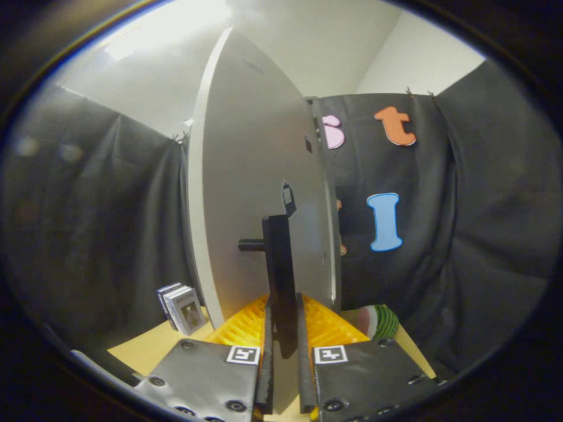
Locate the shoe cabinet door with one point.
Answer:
(252,193)

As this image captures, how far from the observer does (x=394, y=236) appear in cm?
78.1

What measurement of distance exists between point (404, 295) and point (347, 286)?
32.3 cm

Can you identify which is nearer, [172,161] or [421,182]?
[421,182]

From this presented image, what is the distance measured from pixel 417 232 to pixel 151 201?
1354mm

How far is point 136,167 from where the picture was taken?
2.443ft

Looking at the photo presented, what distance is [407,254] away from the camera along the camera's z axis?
2.451 ft

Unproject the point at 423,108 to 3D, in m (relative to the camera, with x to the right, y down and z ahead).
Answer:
(0.752, -0.651, 0.669)

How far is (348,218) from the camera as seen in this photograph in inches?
34.93

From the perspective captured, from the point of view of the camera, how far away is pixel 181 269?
0.952 meters

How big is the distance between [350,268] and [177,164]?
1230mm

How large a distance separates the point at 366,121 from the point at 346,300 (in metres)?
1.098

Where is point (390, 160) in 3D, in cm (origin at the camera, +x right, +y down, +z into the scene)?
(51.6, -28.2, 78.7)

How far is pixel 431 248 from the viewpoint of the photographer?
0.690m

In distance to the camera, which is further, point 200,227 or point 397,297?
point 397,297

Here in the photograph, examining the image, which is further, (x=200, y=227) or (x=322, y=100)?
(x=322, y=100)

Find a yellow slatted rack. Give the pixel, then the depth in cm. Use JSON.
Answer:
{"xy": [237, 330], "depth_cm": 8.7}

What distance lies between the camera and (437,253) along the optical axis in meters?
0.676

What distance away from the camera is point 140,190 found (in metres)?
0.793
